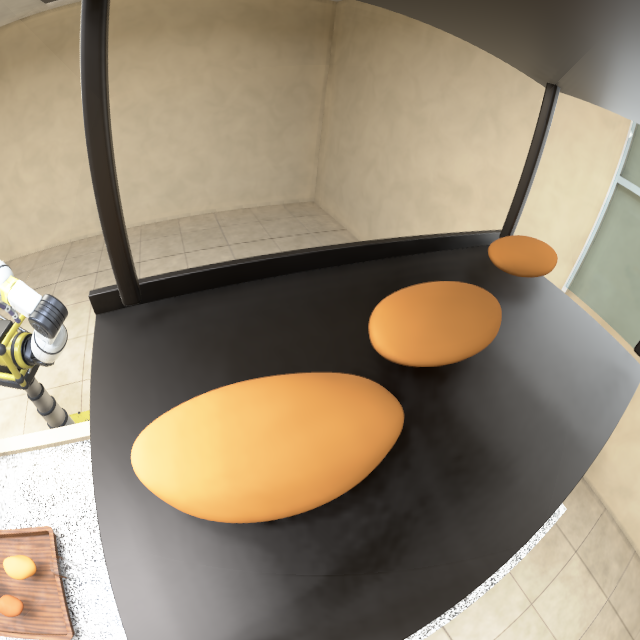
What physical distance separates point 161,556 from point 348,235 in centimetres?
469.6

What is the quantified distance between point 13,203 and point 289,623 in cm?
568.5

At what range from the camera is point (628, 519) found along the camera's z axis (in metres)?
1.45

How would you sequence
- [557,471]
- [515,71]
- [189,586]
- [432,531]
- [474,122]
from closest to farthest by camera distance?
[189,586] < [432,531] < [557,471] < [515,71] < [474,122]

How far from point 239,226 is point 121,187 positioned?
194.7cm

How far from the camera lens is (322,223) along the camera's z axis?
4.88m

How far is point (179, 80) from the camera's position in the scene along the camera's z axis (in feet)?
10.79

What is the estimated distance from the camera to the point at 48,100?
8.213 feet

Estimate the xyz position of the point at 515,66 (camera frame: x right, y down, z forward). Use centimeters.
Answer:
(41.7, -54.1, 45.2)

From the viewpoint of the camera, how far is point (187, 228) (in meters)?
4.40

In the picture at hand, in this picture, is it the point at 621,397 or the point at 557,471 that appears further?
the point at 621,397

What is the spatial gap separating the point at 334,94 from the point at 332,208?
73.58 inches

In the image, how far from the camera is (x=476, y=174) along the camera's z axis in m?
2.50

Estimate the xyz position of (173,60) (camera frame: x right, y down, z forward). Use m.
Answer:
(-1.963, -3.478, 3.053)

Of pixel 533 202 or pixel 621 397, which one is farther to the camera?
pixel 533 202

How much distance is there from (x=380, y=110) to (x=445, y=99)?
1.08 metres

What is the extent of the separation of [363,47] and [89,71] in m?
4.55

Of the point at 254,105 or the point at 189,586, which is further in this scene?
the point at 254,105

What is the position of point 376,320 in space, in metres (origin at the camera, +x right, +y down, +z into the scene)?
(0.067, 0.001, 0.380)

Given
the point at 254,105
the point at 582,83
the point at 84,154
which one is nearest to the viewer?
the point at 582,83

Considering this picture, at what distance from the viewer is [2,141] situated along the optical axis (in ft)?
7.94

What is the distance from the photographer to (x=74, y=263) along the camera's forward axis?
3.52 meters

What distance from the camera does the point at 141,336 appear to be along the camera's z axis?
424 mm
